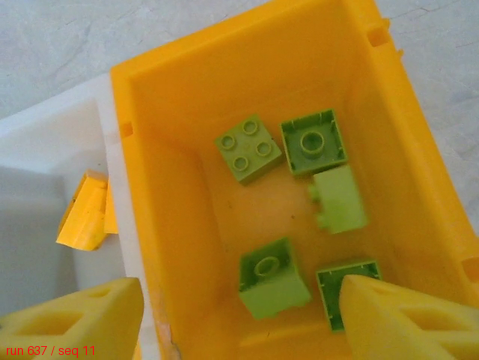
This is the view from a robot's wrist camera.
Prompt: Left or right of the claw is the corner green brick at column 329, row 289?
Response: Right

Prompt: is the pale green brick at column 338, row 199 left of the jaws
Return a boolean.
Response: False

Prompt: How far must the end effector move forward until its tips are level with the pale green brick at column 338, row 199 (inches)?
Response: Approx. 2.4 inches

